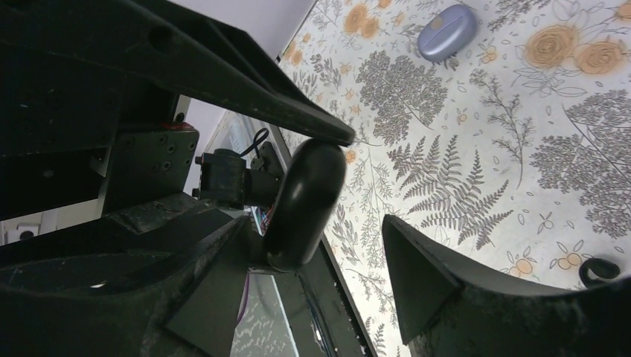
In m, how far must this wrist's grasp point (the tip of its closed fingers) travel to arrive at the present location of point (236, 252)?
0.042

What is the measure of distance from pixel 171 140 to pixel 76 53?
7.3 cm

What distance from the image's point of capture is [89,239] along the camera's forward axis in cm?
12.7

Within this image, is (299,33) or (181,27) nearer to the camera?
(181,27)

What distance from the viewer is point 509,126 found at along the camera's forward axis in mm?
304

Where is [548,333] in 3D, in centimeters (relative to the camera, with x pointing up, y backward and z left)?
(-2.2, -4.7, -3.4)

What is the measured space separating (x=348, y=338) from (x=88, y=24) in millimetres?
418

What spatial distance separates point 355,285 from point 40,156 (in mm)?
360

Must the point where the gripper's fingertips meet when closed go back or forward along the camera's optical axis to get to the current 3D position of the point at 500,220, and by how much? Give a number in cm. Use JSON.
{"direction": "forward", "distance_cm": 14.9}

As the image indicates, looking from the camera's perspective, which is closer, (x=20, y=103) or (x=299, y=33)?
(x=20, y=103)

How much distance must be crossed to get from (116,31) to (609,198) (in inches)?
12.77

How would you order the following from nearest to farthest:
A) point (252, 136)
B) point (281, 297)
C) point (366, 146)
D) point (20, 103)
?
point (20, 103)
point (366, 146)
point (281, 297)
point (252, 136)

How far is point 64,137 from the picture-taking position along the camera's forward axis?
110mm

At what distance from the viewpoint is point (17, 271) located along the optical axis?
0.106 metres

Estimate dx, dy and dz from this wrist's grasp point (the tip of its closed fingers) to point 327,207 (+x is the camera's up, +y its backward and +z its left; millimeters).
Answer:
(8, 21, -4)

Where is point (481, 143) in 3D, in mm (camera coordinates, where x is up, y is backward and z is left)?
(39, -322, -163)

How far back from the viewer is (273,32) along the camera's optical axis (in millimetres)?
672

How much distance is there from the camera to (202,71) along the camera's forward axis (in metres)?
0.107

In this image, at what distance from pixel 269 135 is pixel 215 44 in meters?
0.481

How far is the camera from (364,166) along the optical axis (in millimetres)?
433

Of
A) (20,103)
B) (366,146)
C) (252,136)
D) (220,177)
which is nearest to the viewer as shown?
(20,103)

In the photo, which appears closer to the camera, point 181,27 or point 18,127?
point 18,127

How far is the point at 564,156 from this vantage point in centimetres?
26.8

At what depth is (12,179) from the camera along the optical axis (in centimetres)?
12.0

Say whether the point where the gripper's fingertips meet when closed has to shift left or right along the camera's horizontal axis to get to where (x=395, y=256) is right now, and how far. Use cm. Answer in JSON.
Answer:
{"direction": "right", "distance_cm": 3.1}

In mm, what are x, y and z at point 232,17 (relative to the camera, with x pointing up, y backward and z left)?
(321, -623, 168)

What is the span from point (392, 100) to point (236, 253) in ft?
1.126
